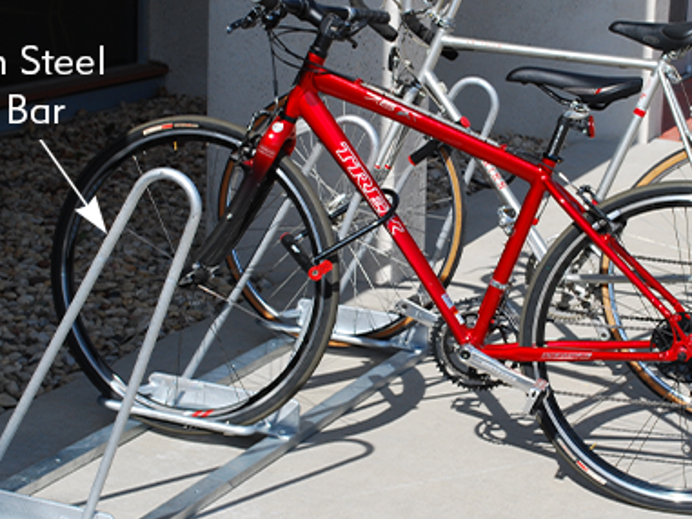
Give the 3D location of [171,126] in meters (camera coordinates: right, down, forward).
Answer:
(-0.51, -0.39, 3.51)

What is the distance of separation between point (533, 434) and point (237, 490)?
992mm

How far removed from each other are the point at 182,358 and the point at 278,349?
13.5 inches

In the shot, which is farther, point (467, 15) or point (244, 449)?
point (467, 15)

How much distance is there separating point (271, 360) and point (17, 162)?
3.13 meters

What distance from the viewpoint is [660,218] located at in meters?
6.03

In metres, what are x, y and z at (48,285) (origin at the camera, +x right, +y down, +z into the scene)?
(-1.24, 0.11, 4.95)

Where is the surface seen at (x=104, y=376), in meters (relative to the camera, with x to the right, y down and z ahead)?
(-0.75, 0.36, 3.69)

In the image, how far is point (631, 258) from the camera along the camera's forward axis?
10.4 feet

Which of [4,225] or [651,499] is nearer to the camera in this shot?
[651,499]

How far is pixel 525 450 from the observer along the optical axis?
3.57 m

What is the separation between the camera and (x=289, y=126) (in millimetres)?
3351

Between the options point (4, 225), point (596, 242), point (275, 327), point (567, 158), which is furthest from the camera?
point (567, 158)

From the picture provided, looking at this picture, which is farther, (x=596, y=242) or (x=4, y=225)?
(x=4, y=225)

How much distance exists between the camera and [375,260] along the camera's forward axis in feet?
16.3

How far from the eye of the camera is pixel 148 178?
2851 millimetres

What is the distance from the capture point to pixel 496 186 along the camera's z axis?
3803 mm

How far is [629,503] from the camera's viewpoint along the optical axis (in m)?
3.22

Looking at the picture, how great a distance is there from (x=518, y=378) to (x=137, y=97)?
587 cm

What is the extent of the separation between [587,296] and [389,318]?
2.77 feet

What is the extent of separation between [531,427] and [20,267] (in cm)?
246

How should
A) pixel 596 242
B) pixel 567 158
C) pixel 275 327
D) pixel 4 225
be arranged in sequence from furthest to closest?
pixel 567 158, pixel 4 225, pixel 275 327, pixel 596 242

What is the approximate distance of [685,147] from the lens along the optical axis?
381cm
